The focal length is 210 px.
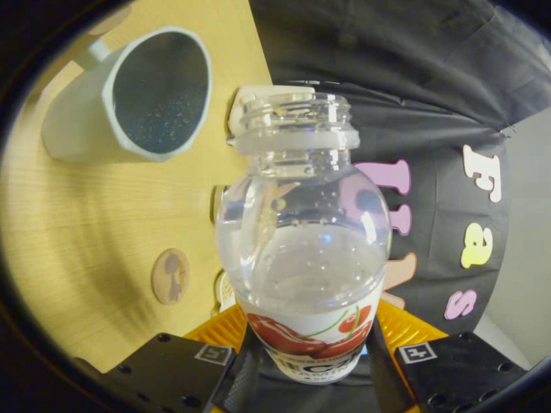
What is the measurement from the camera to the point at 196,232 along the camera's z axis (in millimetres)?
344

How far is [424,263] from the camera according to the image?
0.73 meters

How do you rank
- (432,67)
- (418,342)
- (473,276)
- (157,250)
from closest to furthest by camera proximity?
1. (418,342)
2. (157,250)
3. (432,67)
4. (473,276)

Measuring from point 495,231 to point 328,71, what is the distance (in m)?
1.32

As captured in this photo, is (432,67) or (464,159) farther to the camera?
(464,159)

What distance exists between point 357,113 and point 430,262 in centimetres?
84.5

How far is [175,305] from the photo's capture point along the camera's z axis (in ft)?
0.83

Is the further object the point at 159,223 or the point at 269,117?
the point at 159,223

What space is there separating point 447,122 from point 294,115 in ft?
4.16

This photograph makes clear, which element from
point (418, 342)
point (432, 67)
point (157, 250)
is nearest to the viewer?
point (418, 342)

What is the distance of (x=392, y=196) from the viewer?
0.78m

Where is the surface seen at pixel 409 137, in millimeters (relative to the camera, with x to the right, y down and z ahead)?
(604, -378, 811)

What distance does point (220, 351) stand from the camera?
0.226 feet

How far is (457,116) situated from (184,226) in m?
1.38

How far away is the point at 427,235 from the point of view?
29.38 inches

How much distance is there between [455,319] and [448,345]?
1248 mm

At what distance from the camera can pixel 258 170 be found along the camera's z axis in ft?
0.24

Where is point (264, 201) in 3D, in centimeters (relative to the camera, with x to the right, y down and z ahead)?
(-0.4, -0.2, 7.0)

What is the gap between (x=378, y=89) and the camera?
0.79m

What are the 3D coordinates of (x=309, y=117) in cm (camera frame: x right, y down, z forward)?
(1.0, -3.4, 6.5)

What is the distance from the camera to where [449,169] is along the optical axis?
775 millimetres

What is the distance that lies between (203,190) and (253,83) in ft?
1.43

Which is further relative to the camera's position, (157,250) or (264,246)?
(157,250)
